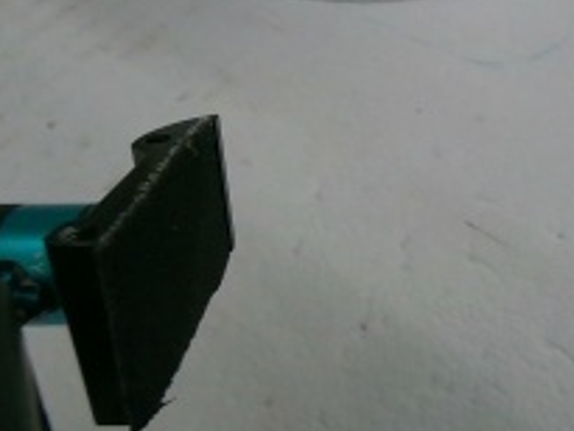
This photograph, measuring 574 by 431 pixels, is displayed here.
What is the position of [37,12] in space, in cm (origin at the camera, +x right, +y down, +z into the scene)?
(-8.3, -7.0, 22.2)

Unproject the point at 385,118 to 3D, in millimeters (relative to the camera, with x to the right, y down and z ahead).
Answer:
(31, -31, 190)

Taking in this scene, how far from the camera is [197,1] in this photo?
8.90 inches

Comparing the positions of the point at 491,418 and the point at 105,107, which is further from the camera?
the point at 105,107

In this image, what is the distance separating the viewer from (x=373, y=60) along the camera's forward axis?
0.207 metres

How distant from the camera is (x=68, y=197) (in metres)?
0.174

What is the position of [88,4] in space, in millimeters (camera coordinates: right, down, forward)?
(-68, -74, 225)

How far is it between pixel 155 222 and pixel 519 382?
9.7 cm

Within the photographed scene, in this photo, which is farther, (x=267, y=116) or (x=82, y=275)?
(x=267, y=116)

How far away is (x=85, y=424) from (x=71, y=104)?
0.098 metres

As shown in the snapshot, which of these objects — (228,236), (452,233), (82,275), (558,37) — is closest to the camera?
(82,275)

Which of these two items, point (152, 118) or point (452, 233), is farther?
point (152, 118)

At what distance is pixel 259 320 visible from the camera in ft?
0.491

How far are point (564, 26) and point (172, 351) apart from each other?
0.199 m

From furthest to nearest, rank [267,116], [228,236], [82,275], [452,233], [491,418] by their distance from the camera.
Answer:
[267,116], [452,233], [491,418], [228,236], [82,275]

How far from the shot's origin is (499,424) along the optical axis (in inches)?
5.22

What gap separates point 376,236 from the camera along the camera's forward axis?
0.164 m

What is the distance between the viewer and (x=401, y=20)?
21.9 cm

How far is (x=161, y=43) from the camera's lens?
213 mm

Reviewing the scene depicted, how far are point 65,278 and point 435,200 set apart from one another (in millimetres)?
117

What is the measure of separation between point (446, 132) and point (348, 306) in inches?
2.68

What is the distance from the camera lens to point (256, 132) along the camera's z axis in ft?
0.614

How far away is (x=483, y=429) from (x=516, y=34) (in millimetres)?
147
